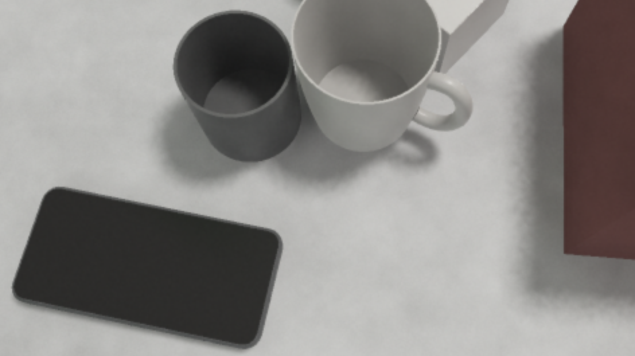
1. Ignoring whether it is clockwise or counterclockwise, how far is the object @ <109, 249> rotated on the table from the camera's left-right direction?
Roughly 13°.
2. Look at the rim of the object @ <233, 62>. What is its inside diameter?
Roughly 6.1 cm.
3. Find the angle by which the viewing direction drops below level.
Roughly 71°.
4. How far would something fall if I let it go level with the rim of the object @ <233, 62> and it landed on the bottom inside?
Roughly 6.2 cm.
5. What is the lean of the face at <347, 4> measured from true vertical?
Roughly 3°.
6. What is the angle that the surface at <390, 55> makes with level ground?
Roughly 82°.
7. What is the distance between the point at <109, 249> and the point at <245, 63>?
Roughly 14.2 cm.
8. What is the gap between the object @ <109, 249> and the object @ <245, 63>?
Roughly 4.0 cm.
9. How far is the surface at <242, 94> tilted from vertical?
Roughly 90°.
